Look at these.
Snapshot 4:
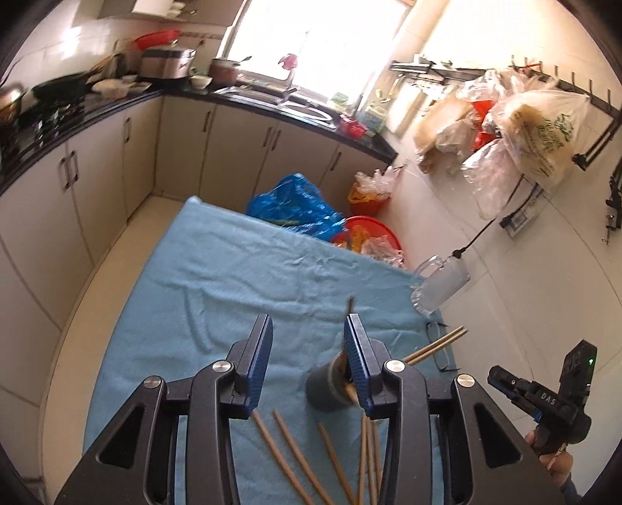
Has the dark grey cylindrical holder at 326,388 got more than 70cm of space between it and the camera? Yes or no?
No
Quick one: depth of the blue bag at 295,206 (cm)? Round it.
In this image, the depth of the blue bag at 295,206 is roughly 86cm.
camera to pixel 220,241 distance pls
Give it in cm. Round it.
The estimated depth of pixel 220,241 from the camera is 45cm.
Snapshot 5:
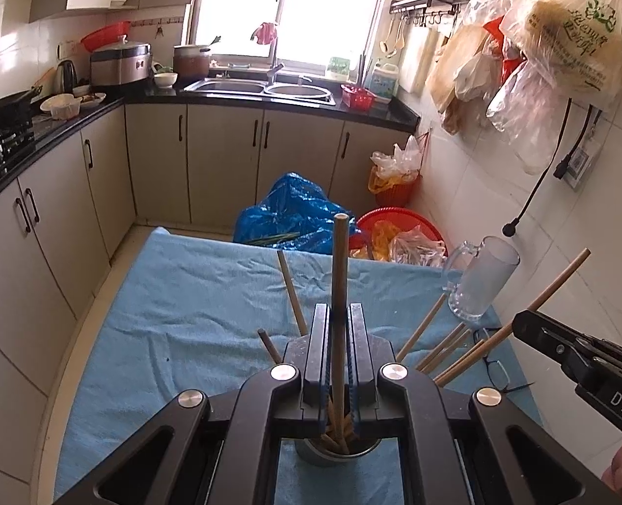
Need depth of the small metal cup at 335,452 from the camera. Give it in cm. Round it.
Measured from the camera, the small metal cup at 335,452 is 24cm away.
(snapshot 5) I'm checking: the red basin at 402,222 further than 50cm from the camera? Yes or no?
Yes
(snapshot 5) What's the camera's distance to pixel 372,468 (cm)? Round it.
In camera coordinates, pixel 372,468 has a depth of 30cm.
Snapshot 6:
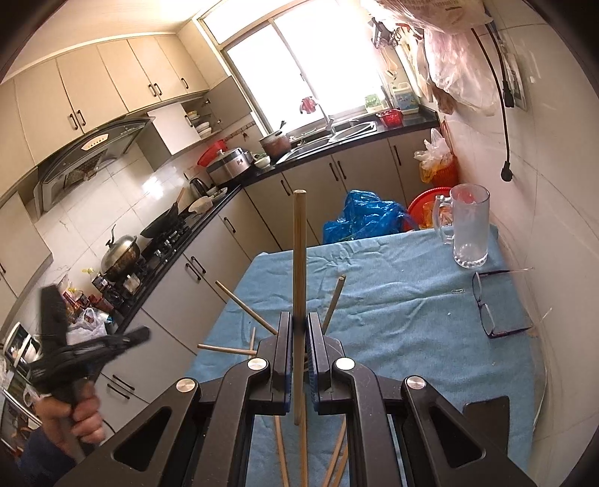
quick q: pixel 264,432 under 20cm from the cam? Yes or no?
No
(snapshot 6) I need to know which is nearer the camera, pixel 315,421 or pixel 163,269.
Of pixel 315,421 and pixel 163,269, nearest the camera position is pixel 315,421.
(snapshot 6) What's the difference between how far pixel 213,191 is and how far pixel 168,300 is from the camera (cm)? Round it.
Pixel 213,191 sits deeper in the scene than pixel 168,300, by 67cm.
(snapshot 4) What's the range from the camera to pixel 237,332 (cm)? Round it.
Along the camera's viewing axis, pixel 237,332 is 34cm out.
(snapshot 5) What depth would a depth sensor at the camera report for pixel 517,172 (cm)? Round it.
The z-distance from the camera to pixel 517,172 is 62cm.
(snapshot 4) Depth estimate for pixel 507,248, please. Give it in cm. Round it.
Pixel 507,248 lies at roughly 52cm from the camera.
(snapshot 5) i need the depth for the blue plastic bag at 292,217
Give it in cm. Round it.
Measured from the camera, the blue plastic bag at 292,217 is 89cm away.
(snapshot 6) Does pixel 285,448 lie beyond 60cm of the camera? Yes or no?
No
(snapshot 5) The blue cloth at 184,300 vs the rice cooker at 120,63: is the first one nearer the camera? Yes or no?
Yes
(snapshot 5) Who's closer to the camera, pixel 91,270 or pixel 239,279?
Of the two, pixel 91,270 and pixel 239,279, the one nearest the camera is pixel 239,279.
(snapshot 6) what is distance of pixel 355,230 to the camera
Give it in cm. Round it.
The distance between the camera and pixel 355,230 comes out to 90cm.
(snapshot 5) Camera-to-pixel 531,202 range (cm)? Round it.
Looking through the camera, pixel 531,202 is about 57cm away.
